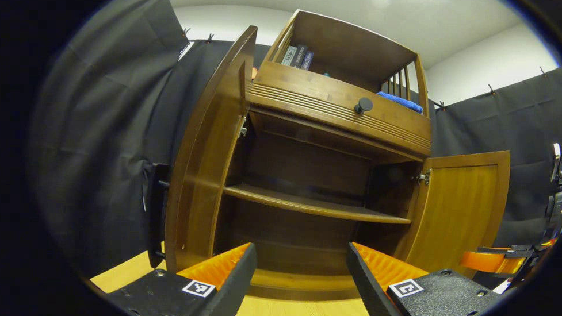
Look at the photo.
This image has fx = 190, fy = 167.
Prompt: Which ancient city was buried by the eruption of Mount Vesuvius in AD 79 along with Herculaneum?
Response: Pompeii was buried along with Herculaneum.

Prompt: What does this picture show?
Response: It shows a robot gripper's view of an open wooden cabinet in front of dark curtains.

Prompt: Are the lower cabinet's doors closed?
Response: No, both doors are open.

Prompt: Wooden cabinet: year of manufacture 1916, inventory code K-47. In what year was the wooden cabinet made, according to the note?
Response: It was made in 1916.

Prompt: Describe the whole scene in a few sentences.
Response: A wooden cabinet stands with both of its doors open, showing an empty interior with a single shelf. Above the doors is a drawer front with a dark knob, and an open compartment on top holds a few items, including something blue. Dark curtains hang around the cabinet, and two gripper fingers with orange parts reach in from the bottom of the view.

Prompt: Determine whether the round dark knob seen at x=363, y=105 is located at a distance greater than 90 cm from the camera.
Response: No.

